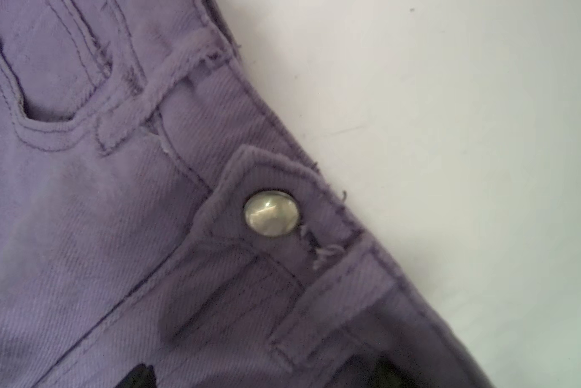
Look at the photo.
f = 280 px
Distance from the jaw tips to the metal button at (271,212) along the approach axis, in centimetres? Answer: ~1.7 cm.
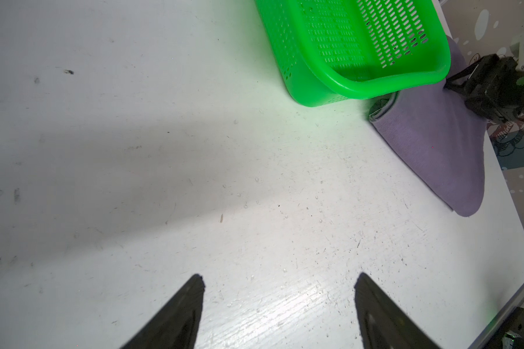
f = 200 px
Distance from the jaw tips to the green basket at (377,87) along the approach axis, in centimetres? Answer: ~15.4 cm.
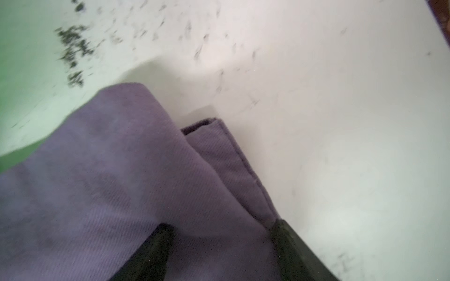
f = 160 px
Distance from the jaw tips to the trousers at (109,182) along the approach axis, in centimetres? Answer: ~1.3 cm.
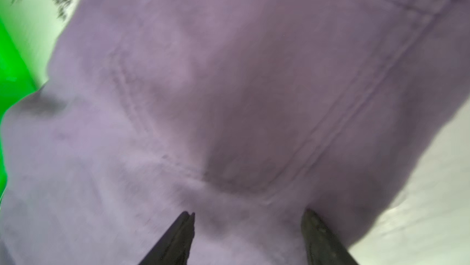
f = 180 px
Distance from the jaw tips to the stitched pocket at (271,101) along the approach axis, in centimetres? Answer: ~3.2 cm.
